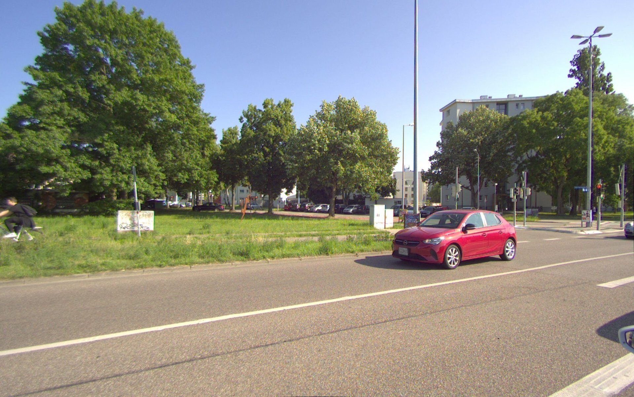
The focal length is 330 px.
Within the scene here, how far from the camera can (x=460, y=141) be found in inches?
2411

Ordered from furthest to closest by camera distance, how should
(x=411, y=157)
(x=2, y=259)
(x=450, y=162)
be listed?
(x=450, y=162)
(x=411, y=157)
(x=2, y=259)

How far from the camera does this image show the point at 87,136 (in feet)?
94.0

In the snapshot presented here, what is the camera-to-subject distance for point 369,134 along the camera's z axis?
3100 cm

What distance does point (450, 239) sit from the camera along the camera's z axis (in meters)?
8.47

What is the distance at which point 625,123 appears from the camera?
41903 mm

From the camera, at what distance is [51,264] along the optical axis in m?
7.02

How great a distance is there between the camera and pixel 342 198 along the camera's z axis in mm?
73631

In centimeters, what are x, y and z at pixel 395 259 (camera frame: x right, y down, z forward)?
(214, 158, 913)

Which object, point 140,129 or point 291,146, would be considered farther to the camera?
point 140,129

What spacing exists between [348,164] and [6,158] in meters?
32.0

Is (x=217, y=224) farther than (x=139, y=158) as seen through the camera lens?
No

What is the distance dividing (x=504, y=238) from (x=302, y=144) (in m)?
22.2

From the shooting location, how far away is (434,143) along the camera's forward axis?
2367 inches

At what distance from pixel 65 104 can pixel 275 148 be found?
1974 centimetres

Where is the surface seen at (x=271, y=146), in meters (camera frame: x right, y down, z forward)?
(-5.55, -6.15, 37.98)

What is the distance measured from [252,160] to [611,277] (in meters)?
34.5

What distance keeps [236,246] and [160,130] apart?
106ft

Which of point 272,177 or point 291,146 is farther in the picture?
point 272,177

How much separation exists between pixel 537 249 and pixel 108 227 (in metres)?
18.9

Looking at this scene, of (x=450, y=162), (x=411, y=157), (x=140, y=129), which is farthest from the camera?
(x=450, y=162)

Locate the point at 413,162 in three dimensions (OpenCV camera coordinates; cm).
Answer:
(383, -149, 1324)

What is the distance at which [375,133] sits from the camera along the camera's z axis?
1188 inches
